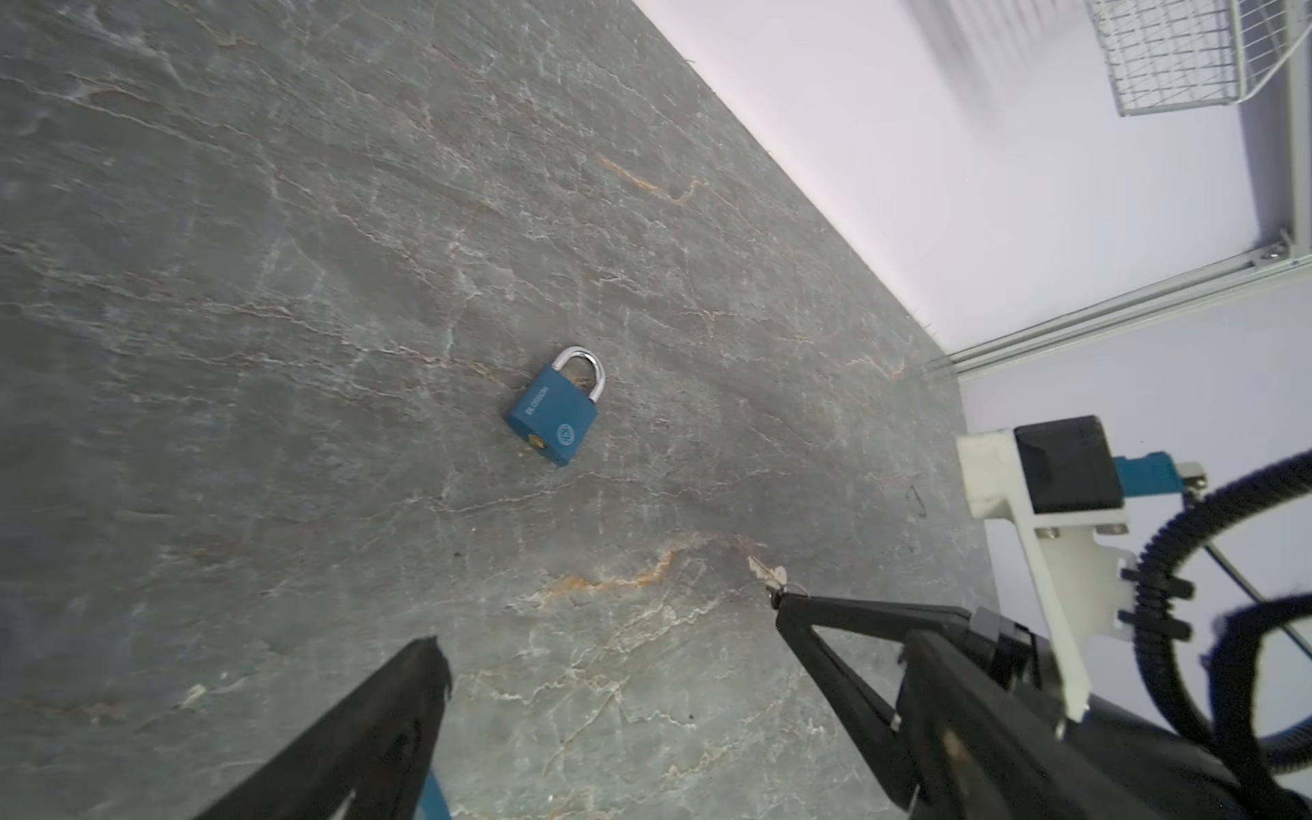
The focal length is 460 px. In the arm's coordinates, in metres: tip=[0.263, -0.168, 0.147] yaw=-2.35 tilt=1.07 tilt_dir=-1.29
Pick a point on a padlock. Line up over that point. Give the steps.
Padlock: pixel (553, 414)
Spot straight below the gripper: (434, 645)
Error right in the picture ≈ 0.034 m
Error up in the picture ≈ 0.098 m
Picture right, in the arm's axes = (cos(yaw), sin(yaw)) = (cos(-2.35), sin(-2.35)) = (-0.703, -0.711)
Picture up, in the arm's axes = (-sin(yaw), cos(yaw)) = (0.711, -0.703)
Move = error right · picture right + error up · picture up = 0.034 · (-0.703, -0.711) + 0.098 · (0.711, -0.703) = (0.046, -0.093) m
Goal = tip + move = (0.263, -0.168) + (0.046, -0.093) = (0.309, -0.261) m
Length of the move = √(0.046² + (-0.093)²) = 0.104 m
Lined up before the move (within 0.02 m)? 0.104 ≥ 0.02, so no
